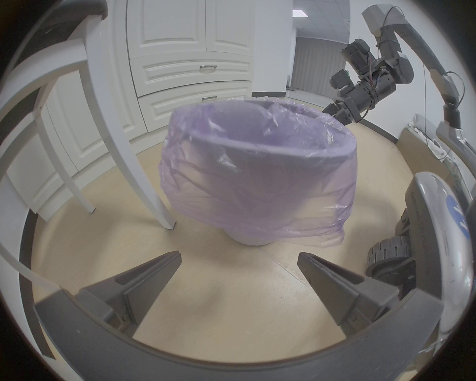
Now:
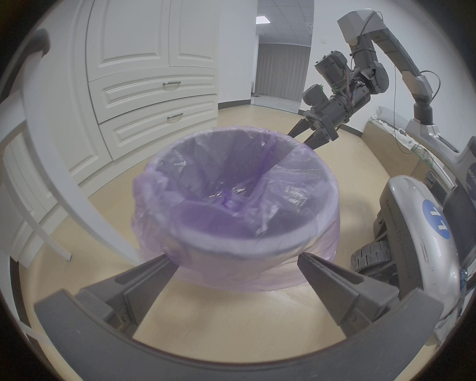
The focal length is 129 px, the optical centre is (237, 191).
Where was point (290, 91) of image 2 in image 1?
[328, 89]
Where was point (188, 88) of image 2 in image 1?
[224, 72]
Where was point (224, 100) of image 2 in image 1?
[259, 90]
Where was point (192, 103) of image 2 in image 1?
[227, 87]
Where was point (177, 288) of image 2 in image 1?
[187, 245]
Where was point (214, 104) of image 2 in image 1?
[248, 90]
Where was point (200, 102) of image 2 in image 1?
[234, 87]
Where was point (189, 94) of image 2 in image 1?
[224, 78]
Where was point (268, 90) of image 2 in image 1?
[304, 85]
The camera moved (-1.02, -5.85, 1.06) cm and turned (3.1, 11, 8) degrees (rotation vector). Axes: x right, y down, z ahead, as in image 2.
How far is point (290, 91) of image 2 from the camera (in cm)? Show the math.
In image 1: (328, 89)
Lens distortion: too large to triangulate
Estimated depth ≈ 438.7 cm
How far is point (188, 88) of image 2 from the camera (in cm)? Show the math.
In image 1: (224, 72)
Lens distortion: too large to triangulate
Estimated depth ≈ 59.9 cm
